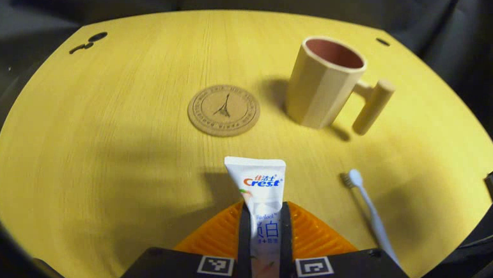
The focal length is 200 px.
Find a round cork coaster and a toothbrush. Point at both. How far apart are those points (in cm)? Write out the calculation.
Round cork coaster: at (224, 108), depth ≈ 25.9 cm
Toothbrush: at (352, 179), depth ≈ 20.6 cm
Difference across the image ≈ 17.6 cm
Depth difference = 25.9 - 20.6 = 5.3 cm
Straight-line distance = sqrt(difference across the image^2 + depth difference^2) = sqrt(17.6^2 + 5.3^2) = 18.4 cm
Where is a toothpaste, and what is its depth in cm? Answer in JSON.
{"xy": [258, 173], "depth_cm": 12.7}
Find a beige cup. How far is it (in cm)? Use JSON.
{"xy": [329, 66], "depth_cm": 19.1}
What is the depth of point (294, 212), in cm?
12.0
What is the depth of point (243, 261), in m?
0.068
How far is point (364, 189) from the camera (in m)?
0.206
